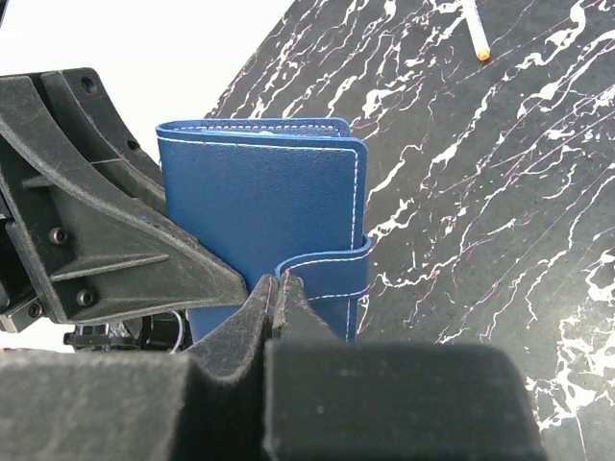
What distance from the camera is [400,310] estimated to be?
1.367 feet

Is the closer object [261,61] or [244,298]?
[244,298]

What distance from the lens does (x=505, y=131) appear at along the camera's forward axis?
419 mm

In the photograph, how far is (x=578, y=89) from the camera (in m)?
0.395

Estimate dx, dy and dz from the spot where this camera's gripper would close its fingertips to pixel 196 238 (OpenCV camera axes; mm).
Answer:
(-34, -16, 17)

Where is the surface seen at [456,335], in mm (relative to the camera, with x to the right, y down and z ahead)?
(137, 97, 382)

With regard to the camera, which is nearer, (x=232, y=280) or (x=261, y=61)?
(x=232, y=280)

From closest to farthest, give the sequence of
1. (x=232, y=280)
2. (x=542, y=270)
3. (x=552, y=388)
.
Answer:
(x=232, y=280) → (x=552, y=388) → (x=542, y=270)

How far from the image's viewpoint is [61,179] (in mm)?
149

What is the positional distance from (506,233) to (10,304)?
1.245ft

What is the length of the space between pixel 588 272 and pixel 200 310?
12.78 inches

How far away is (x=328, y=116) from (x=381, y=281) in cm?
23.5

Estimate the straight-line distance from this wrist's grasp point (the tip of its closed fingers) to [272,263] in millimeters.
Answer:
14

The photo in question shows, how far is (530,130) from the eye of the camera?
1.334 feet

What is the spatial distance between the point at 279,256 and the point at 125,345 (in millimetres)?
368

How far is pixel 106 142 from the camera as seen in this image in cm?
17.5

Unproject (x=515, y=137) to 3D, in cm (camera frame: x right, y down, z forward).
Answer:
(20.4, -9.1, 41.2)

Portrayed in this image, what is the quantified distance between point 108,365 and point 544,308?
1.286ft

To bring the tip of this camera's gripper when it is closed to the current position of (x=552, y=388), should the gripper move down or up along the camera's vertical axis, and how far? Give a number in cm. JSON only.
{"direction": "down", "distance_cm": 10.8}

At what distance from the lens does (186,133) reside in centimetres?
14.8

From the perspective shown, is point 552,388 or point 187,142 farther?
point 552,388

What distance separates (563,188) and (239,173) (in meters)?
0.341

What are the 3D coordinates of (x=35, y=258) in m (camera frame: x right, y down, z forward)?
(-0.106, 0.011, 0.159)

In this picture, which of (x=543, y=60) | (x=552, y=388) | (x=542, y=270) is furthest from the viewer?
(x=543, y=60)

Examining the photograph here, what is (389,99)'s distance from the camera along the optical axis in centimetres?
50.4

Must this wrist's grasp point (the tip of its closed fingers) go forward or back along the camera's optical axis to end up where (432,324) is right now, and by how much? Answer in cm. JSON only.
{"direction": "forward", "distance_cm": 24.7}

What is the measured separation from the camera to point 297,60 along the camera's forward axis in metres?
0.611
